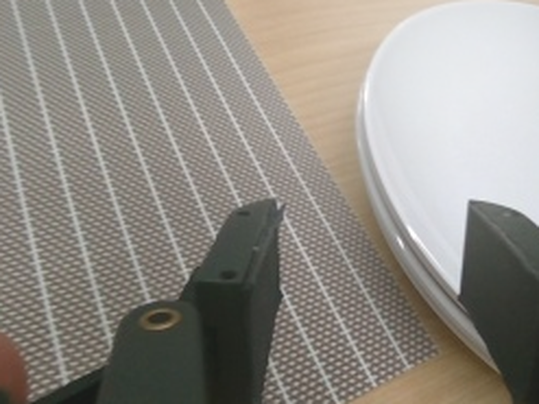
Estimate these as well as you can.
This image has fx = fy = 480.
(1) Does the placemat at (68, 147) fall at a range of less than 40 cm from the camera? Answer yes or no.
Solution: yes
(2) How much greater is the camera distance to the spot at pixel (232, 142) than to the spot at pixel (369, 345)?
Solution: 4.1 cm
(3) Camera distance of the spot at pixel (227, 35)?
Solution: 22.3 cm
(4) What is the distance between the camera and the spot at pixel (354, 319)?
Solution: 14.9 cm
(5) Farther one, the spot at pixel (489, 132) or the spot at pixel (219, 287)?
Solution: the spot at pixel (489, 132)
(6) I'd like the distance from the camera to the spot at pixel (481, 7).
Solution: 21.7 cm
